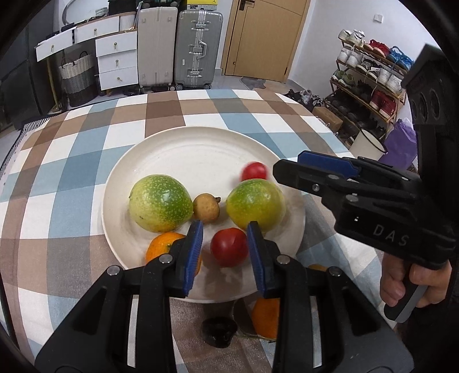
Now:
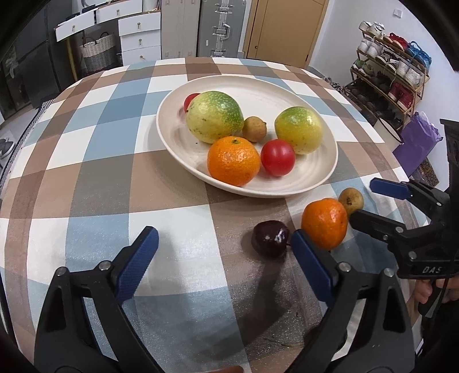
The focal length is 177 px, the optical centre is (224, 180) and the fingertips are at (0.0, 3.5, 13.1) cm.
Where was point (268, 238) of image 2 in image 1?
[215, 338]
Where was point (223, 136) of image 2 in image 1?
[164, 232]
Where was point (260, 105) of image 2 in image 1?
[220, 159]
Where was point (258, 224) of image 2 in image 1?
[208, 319]
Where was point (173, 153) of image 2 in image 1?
[112, 249]
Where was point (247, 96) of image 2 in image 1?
[207, 150]
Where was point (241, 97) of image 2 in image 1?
[200, 153]
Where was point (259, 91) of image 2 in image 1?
[220, 142]
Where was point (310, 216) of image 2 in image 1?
[259, 315]
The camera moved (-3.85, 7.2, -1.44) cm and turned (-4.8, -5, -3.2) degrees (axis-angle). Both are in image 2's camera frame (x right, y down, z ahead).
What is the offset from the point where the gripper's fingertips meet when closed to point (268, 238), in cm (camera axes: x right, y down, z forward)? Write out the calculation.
In image 1: (215, 338)
Lens distortion: too large to triangulate
Depth by eye ≈ 12.4 cm
Right of the camera ≈ 3.3 cm
Down from the camera ≈ 4.3 cm
From the fingertips = (right, down, depth) - fingertips = (3.3, 4.3, 12.4) - (0.0, 3.5, 13.1) = (3.3, 0.8, -0.7) cm
Would closing now pinch that exact spot? maybe
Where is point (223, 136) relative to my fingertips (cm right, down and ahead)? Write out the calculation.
In image 1: (164, 232)
Lens distortion: small
Corrected for the turn = (164, 232) rotated by (4.8, 5, 3.2) degrees = (180, 212)
Parallax in y = 212 - 136 = 76 px
Pixels from centre = 212 - 180 = 32 px
Depth = (focal length · move down - pixels from centre · move ahead) / parallax = (177 · 7.2 - 32 · (-1.44)) / 76 = (1274.4 - (-46.08)) / 76 = 1320.48 / 76 = 17.4 cm
Right of the camera = (x - centre x) · depth / focal length = (223 - 224) · 17.4 / 177 = -0.1 cm
Down from the camera = (y - centre y) · depth / focal length = (136 - 180) · 17.4 / 177 = -4.3 cm
From the fingertips = (right, down, depth) - fingertips = (-0.1, -4.3, 17.4) - (0.0, 3.5, 13.1) = (-0.1, -7.8, 4.3) cm
Would closing now pinch that exact spot? no
